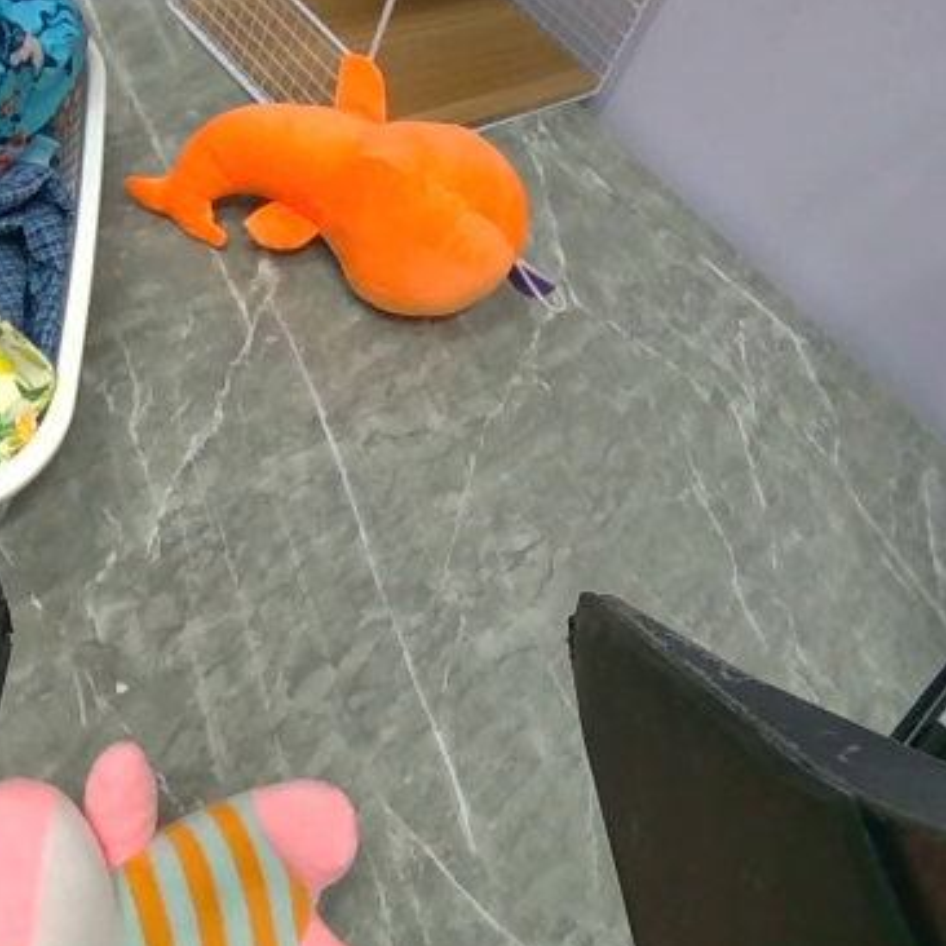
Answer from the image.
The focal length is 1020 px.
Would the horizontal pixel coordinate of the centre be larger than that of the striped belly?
yes
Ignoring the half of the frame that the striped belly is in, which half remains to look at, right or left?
right
